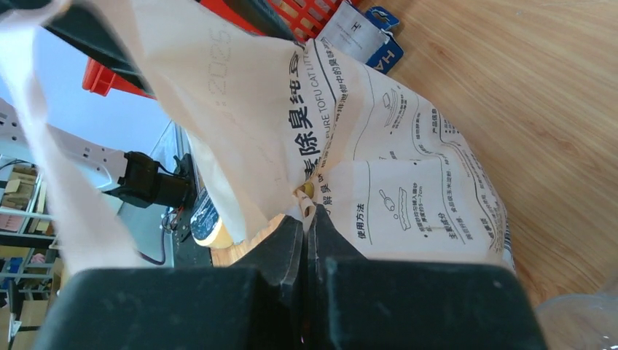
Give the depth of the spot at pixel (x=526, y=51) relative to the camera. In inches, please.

approximately 9.9 in

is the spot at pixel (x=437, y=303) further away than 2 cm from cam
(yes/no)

yes

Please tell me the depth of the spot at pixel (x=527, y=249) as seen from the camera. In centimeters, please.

approximately 21.6 cm

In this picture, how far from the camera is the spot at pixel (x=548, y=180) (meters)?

approximately 0.218 m

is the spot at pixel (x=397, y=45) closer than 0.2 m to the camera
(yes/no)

no

